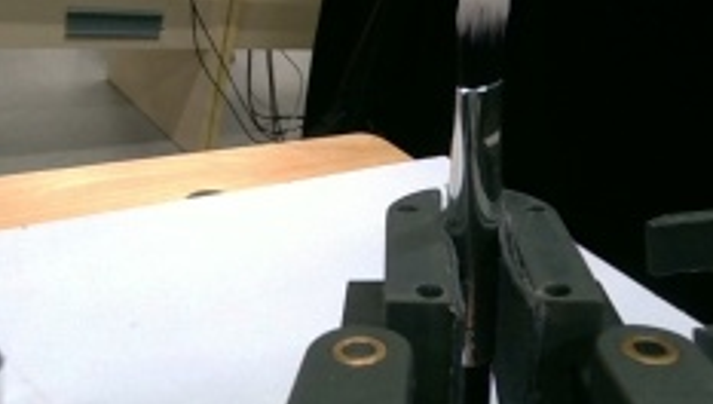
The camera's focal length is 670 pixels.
Of the makeup brush at (481, 117) and pixel (527, 50), which has the smaller depth? The makeup brush at (481, 117)
Of pixel (417, 44) and pixel (130, 114), which has the smaller depth? Pixel (417, 44)
Of pixel (142, 123) and pixel (693, 301), which has the smaller depth? Pixel (693, 301)
Find the real distance, not the image one, between the makeup brush at (481, 117) and pixel (417, 44). 1.54 meters
What is the depth value of pixel (35, 123)? 1.78 meters
Find the depth of pixel (81, 99). 1.96 meters
